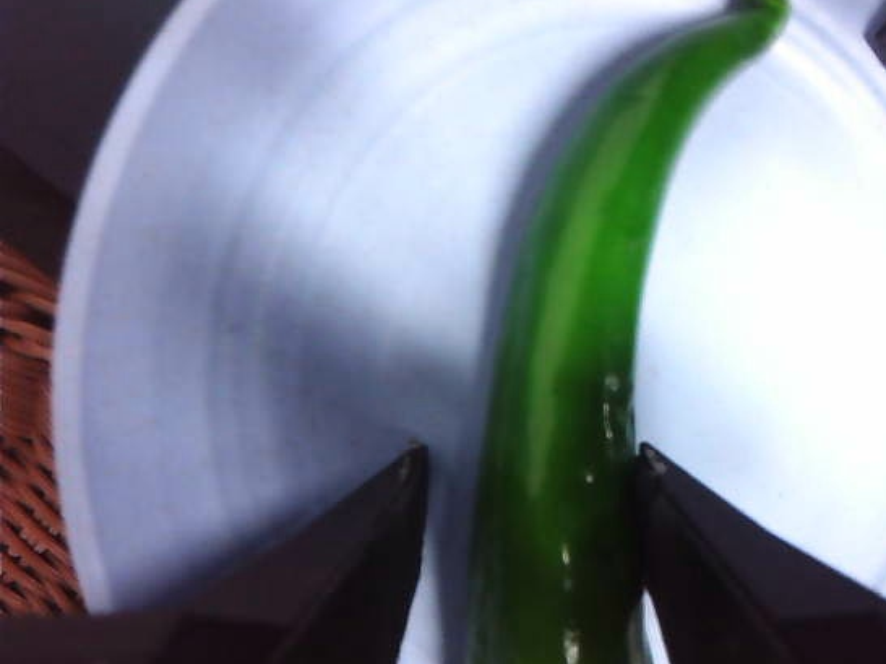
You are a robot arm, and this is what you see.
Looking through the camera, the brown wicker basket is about 20 cm away.
